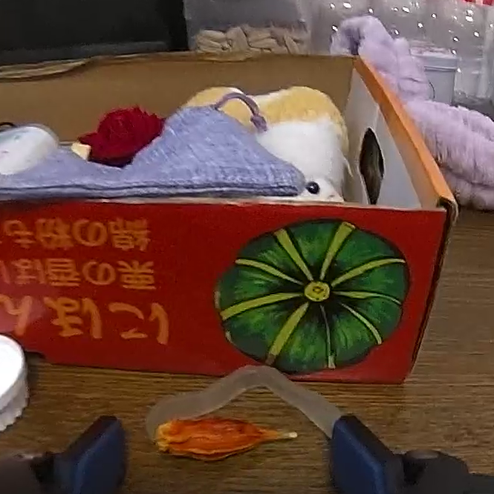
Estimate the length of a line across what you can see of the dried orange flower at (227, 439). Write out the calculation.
Actual size ~ 4.4 cm
Endpoints: (153, 439), (293, 439)
Size in pixels = 293 - 153 = 140 px
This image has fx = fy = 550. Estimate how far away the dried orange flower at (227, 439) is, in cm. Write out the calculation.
Depth = focal length * actual size / size in pixels = 550 * 4.4 / 140 = 17.3 cm
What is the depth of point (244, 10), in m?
0.405
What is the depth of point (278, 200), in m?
0.151
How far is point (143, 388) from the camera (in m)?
0.190
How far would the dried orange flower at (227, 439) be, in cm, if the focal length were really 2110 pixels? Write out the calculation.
Depth = focal length * actual size / size in pixels = 2110 * 4.4 / 140 = 66.3 cm
